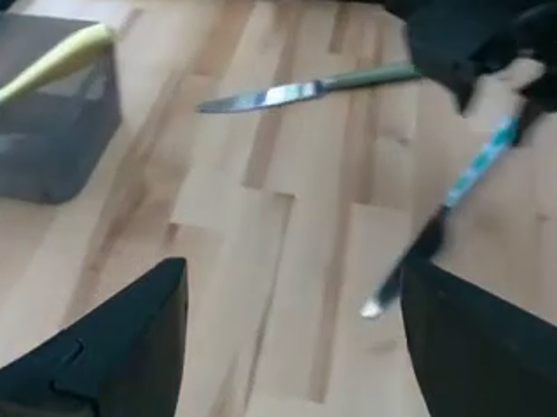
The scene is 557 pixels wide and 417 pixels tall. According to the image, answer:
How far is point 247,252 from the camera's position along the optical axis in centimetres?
40.3

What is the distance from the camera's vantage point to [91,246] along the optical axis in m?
0.405

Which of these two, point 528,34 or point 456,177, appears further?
point 456,177

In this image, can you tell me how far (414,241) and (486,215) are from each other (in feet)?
0.199

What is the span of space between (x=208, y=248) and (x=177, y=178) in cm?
7.4

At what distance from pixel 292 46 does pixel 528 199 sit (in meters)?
0.261

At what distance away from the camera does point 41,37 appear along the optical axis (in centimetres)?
45.3

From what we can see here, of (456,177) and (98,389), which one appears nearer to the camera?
(98,389)

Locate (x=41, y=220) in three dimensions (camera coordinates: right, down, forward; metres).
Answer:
(-0.181, 0.009, 0.420)

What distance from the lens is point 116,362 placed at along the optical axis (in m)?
0.064

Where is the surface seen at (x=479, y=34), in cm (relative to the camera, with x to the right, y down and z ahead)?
(10.8, -9.4, 30.7)

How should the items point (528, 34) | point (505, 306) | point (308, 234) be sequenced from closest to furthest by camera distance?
point (505, 306)
point (528, 34)
point (308, 234)

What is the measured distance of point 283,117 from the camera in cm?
49.1

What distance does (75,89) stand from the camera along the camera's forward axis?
428 mm

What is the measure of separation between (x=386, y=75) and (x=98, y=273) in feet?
1.010

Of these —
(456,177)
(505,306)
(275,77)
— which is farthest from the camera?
(275,77)

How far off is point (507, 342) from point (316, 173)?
14.92 inches

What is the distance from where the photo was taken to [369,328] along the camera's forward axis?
0.367 metres

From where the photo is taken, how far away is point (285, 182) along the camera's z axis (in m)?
0.444

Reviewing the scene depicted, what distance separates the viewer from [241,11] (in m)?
0.594

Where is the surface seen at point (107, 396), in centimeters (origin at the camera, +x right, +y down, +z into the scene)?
(-1.8, 2.0, 6.0)

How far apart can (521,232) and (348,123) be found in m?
0.162

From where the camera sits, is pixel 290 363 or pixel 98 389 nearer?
pixel 98 389
